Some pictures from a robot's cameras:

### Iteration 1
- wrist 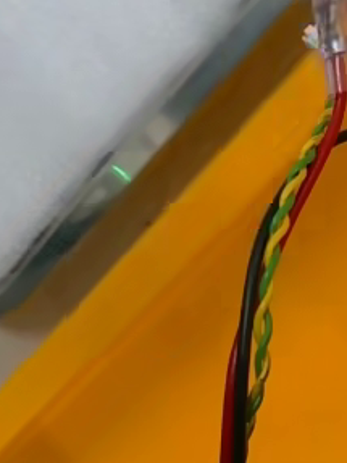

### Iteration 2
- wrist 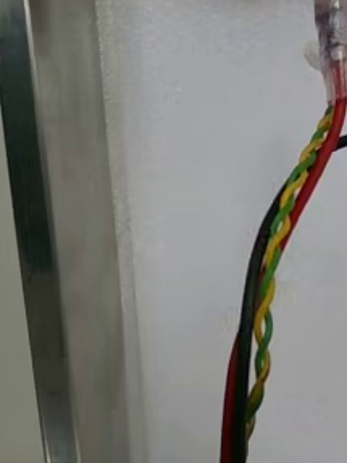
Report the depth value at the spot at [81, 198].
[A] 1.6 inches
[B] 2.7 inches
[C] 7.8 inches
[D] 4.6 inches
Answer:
[C] 7.8 inches
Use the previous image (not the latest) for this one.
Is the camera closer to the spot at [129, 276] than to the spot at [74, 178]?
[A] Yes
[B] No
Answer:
[A] Yes
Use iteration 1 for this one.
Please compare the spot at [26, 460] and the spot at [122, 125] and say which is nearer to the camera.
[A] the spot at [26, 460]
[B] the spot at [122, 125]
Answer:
[B] the spot at [122, 125]
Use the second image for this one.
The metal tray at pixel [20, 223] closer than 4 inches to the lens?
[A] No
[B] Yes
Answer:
[A] No
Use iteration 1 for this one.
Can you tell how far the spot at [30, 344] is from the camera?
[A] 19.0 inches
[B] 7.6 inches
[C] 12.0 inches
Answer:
[C] 12.0 inches
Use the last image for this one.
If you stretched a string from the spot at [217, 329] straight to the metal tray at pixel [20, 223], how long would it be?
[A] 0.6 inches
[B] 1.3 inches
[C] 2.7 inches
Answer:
[C] 2.7 inches
